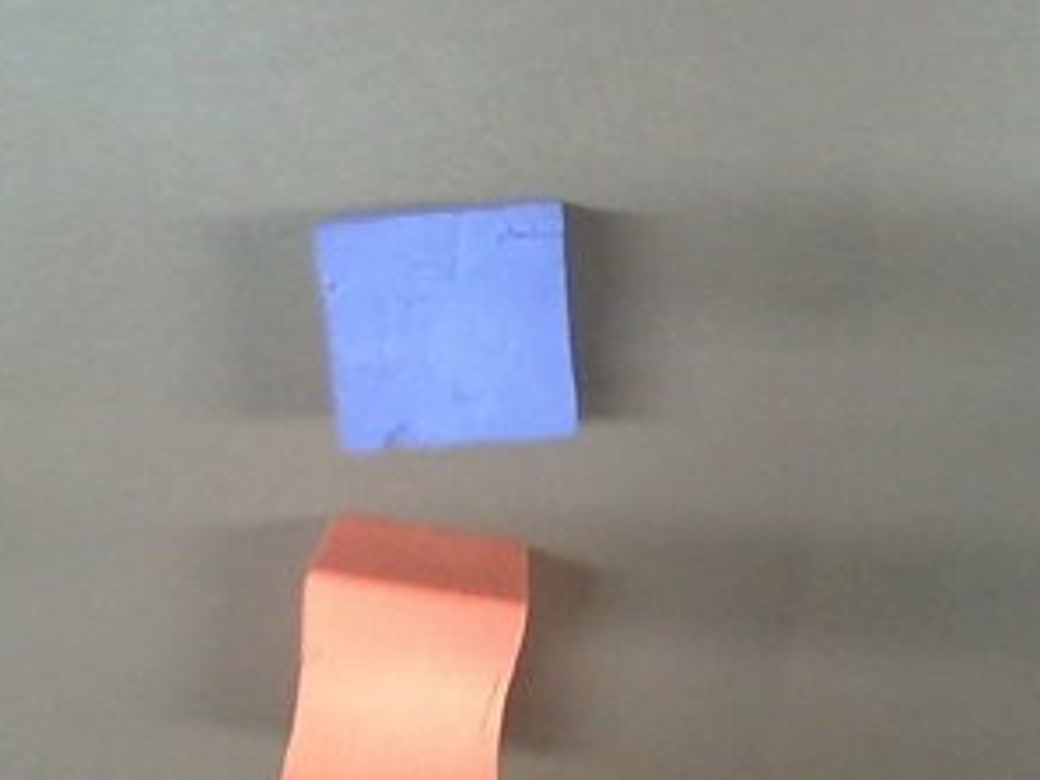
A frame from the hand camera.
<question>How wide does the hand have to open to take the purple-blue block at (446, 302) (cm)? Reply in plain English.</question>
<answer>To grasp the purple-blue block at (446, 302), the gripper must open about 5.9 cm.</answer>
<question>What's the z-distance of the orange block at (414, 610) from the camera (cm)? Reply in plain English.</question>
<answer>Seen from the camera, the orange block at (414, 610) lies at a depth of 36.4 cm.</answer>
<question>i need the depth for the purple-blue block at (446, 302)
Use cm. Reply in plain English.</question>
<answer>The camera sees the purple-blue block at (446, 302) at a depth of 33.9 cm.</answer>
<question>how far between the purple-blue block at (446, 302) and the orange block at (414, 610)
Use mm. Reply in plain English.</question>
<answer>A string stretched from the purple-blue block at (446, 302) to the orange block at (414, 610) would measure 83 mm.</answer>
